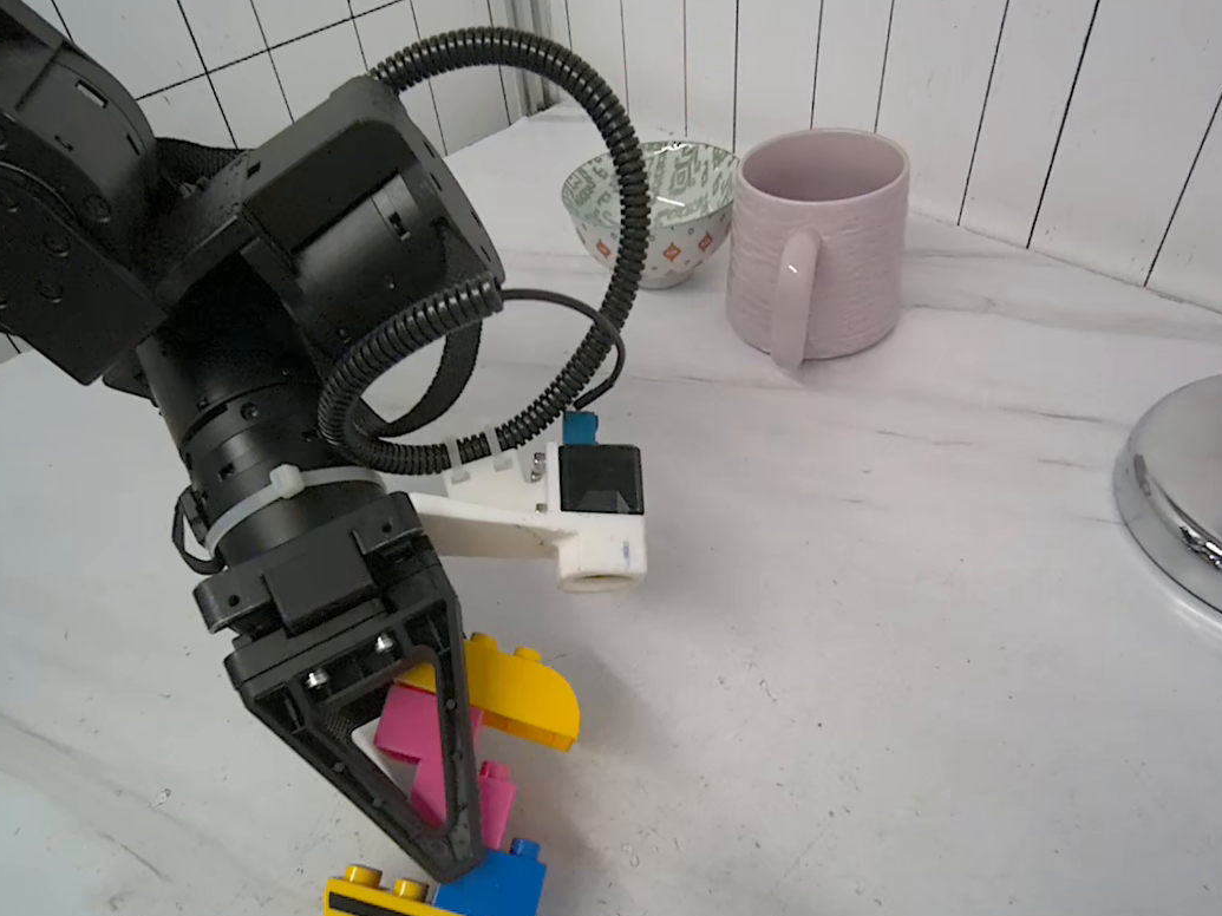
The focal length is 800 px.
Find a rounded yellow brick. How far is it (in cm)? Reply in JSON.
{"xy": [520, 702], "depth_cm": 26.5}
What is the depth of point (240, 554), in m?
0.255
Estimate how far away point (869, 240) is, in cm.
41.1
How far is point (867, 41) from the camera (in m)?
0.543
